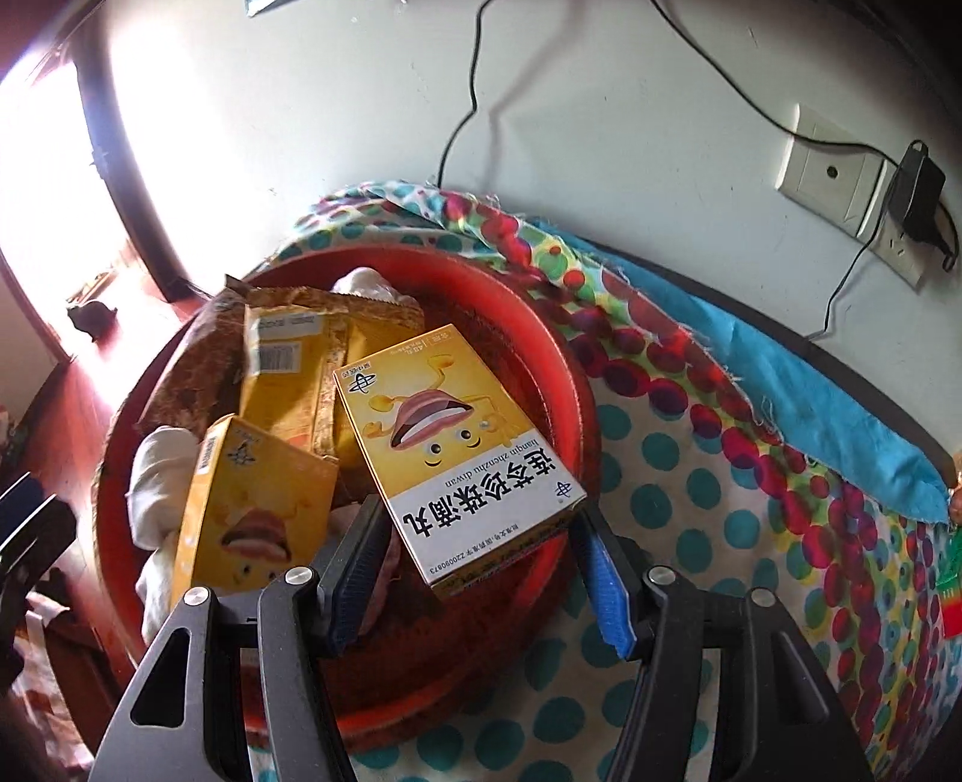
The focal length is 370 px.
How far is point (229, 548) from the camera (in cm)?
9.6
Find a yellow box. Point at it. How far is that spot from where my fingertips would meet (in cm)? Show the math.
Where the fingertips would meet: pixel (483, 511), depth ≈ 12.9 cm
Yellow box: pixel (472, 484), depth ≈ 10.1 cm
Ahead = object depth - fingertip depth = 10.1 - 12.9 = -2.8 cm
Right of the fingertips ≈ -0.3 cm
Down from the fingertips ≈ -1.6 cm
Straight-line distance = √(ahead² + right² + down²) = √((-2.8)² + (-0.3)² + (-1.6)²) = 3.2 cm
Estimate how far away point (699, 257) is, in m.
0.28
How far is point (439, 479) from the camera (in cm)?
10.2
